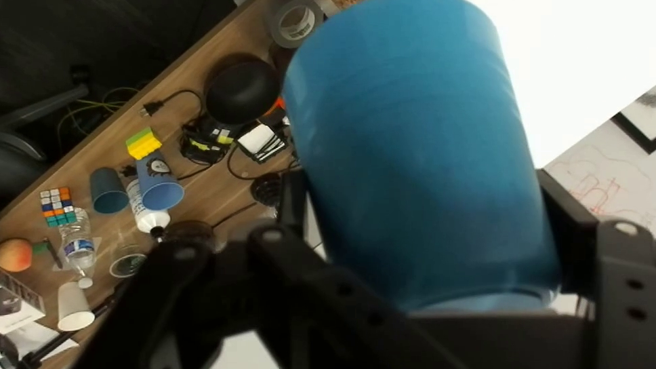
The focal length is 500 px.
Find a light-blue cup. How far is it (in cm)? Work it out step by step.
Location: (411, 141)
Edges: (311, 192), (524, 134)
Size in the image = sqrt((524 - 311)^2 + (192 - 134)^2) = 221 px
Real size ≈ 6.3 cm
Depth = focal length * real size / size in the image = 500 * 6.3 / 221 = 14.3 cm
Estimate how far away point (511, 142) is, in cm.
13.7
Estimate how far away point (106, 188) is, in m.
0.941
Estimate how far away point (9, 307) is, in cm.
103.5
